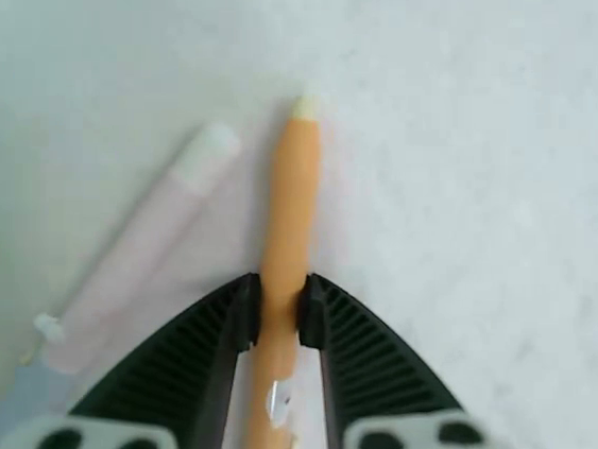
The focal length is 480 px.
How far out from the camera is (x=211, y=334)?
10.5cm

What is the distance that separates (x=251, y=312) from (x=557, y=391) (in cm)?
8.9

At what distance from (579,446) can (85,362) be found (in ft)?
0.469

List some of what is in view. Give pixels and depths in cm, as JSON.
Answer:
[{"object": "slim orange pen", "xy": [293, 193], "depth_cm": 12.2}]

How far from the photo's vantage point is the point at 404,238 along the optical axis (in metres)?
0.126

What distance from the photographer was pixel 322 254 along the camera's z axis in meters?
0.127

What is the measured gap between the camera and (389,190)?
0.404 ft

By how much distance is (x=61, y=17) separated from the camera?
0.113 metres

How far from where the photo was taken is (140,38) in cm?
11.4

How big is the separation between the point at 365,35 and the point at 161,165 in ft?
0.195

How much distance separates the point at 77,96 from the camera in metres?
0.117

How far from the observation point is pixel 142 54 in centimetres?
11.5

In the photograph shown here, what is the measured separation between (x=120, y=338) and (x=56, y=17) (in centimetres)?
8.4

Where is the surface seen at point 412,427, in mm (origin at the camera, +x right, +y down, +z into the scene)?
(18, 33, 78)

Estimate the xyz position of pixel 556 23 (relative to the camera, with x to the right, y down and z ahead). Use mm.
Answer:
(61, -48, 113)
